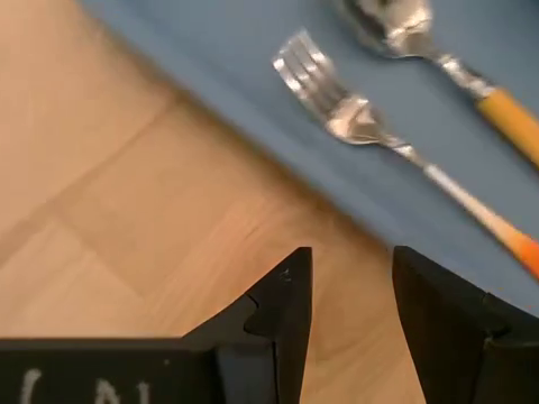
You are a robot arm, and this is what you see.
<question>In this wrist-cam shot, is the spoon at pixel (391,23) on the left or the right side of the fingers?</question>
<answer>Pretty sure it's right.</answer>
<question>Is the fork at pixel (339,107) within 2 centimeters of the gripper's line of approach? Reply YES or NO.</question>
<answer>NO</answer>
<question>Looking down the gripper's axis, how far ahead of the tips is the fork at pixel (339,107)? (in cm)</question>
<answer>Approx. 6.3 centimeters.</answer>
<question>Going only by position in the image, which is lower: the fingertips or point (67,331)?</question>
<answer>Point (67,331) is lower in the image.</answer>
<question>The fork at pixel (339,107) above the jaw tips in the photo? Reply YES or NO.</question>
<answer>YES.</answer>
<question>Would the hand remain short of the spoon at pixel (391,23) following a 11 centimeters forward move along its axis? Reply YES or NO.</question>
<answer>NO</answer>
